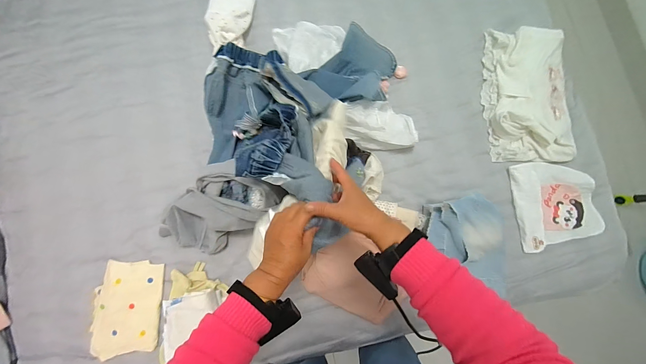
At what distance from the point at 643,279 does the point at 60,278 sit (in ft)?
7.786

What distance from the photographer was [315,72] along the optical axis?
0.677 m

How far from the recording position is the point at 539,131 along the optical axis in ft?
2.325

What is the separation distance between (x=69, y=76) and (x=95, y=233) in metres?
0.443

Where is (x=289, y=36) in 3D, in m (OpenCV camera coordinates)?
(-0.093, -0.401, 0.753)

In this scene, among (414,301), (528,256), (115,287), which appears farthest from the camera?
(528,256)

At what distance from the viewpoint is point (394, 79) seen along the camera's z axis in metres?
0.779

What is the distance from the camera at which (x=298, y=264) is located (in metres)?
0.405

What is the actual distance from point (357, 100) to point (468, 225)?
393 millimetres

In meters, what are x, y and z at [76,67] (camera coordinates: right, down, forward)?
(-0.686, -0.319, 0.757)

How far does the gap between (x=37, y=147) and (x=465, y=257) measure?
1.105 metres

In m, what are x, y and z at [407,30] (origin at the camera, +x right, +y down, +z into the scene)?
(0.246, -0.441, 0.793)

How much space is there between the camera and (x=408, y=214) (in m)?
0.695

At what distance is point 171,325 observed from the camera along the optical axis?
600 mm

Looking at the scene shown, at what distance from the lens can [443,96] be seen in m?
0.764

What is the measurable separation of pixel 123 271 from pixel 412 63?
93.3cm

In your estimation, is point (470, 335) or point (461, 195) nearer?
point (470, 335)

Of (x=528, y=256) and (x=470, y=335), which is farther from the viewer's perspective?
(x=528, y=256)

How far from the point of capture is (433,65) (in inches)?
30.75

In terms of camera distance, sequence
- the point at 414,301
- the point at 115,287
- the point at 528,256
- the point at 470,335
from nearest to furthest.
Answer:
the point at 470,335 < the point at 414,301 < the point at 115,287 < the point at 528,256

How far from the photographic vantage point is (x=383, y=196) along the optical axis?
74.5 centimetres

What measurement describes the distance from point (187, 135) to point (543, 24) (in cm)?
104.5

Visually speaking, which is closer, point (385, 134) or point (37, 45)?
point (385, 134)
